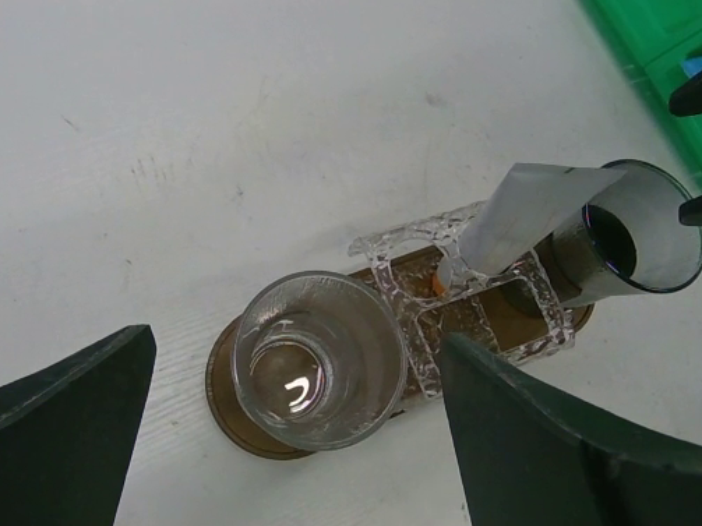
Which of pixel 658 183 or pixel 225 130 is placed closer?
pixel 658 183

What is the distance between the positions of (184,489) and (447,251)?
0.724 ft

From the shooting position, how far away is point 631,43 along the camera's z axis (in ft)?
1.78

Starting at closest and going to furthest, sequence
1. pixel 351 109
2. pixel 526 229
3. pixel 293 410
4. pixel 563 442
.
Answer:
pixel 563 442 < pixel 526 229 < pixel 293 410 < pixel 351 109

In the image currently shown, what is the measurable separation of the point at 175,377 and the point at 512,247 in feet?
0.75

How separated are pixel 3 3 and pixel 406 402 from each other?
419mm

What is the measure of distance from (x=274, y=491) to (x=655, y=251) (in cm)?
28.9

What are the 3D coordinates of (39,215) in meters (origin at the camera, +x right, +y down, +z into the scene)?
(-0.215, -0.033, 0.364)

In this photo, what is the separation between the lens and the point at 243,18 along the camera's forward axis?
1.505 feet

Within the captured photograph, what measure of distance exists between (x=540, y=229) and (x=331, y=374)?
0.456 ft

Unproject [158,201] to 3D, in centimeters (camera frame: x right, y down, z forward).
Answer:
(-14.0, -4.5, 39.1)

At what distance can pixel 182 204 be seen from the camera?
0.40 meters

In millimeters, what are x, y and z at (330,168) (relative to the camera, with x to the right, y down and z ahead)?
(-17, -75, 437)

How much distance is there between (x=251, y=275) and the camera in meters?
0.39

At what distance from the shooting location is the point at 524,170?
0.25m

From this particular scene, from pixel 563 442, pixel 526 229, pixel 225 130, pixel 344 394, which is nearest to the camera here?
pixel 563 442

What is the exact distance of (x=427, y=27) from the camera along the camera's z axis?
50.9 centimetres

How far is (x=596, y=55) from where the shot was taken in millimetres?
555

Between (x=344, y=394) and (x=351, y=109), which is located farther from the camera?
(x=351, y=109)

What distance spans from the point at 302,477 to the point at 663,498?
33.3 centimetres

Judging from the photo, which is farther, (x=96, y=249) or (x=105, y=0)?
(x=105, y=0)

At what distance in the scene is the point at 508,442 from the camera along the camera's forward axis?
0.10 metres

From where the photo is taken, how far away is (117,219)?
0.38 meters
